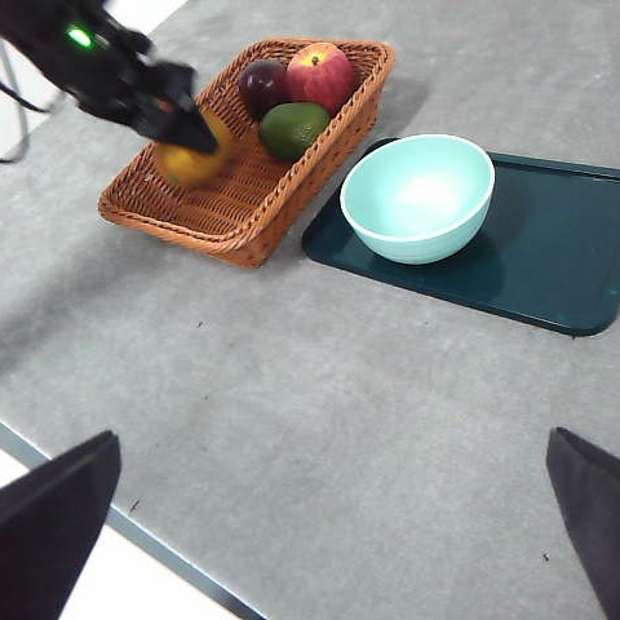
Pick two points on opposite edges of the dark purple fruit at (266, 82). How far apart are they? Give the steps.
Real span: about 5.2 cm
Edge pixels: (243, 98), (284, 72)
Span in the image = sqrt((284 - 243)^2 + (98 - 72)^2) = 49 px
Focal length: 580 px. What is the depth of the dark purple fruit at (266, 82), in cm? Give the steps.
Distance from the camera = focal length * real span / span in the image = 580 * 5.2 / 49 = 61.6 cm
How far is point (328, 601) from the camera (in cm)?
34.1
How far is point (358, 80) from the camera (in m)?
0.592
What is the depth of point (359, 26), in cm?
74.7
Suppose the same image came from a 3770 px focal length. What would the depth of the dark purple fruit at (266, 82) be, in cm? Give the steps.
Distance from the camera = focal length * real span / span in the image = 3770 * 5.2 / 49 = 400.1 cm
